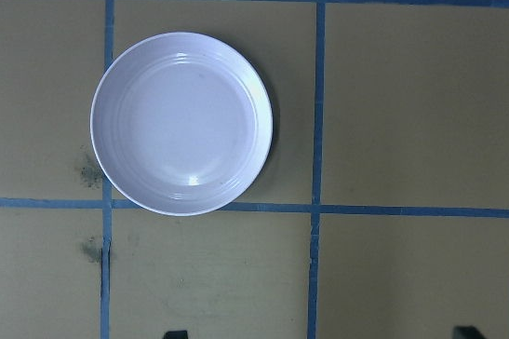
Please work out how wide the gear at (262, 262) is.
not in frame

Point to a lavender plate.
(180, 124)

